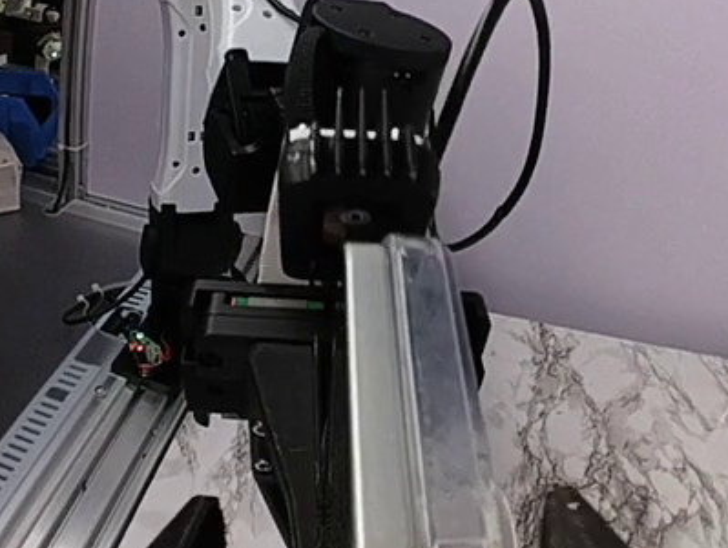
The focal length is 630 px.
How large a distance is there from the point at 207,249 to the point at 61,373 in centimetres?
18.1

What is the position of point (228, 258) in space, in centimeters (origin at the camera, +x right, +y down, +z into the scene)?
(-12.1, -1.3, 55.6)

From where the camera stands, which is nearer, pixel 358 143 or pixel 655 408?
pixel 358 143

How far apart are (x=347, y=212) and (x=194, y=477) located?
0.395 metres

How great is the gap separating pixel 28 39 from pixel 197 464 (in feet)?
3.384

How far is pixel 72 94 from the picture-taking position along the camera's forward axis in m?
0.731

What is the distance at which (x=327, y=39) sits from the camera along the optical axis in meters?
0.218

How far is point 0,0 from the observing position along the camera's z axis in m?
1.051

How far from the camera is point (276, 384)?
0.588 ft

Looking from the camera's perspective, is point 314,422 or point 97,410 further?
point 97,410

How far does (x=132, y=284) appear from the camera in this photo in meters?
0.672

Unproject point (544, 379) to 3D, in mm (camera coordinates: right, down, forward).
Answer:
(199, 119, 674)

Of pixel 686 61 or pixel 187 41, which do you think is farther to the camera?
pixel 686 61

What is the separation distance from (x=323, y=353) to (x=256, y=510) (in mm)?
321

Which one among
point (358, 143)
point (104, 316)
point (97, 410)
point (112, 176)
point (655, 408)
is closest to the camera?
point (358, 143)

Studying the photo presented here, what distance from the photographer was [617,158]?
712mm

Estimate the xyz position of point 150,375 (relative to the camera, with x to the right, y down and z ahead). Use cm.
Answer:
(-19.3, 9.4, 54.6)

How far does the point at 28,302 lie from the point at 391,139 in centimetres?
59.1

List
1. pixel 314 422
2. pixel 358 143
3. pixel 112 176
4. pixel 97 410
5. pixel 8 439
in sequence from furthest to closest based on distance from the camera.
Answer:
pixel 112 176 > pixel 97 410 > pixel 8 439 > pixel 314 422 > pixel 358 143

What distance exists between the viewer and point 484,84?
0.687m

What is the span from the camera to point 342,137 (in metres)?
0.134

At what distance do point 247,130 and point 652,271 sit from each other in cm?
65.4

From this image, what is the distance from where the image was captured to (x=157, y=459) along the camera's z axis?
479 mm
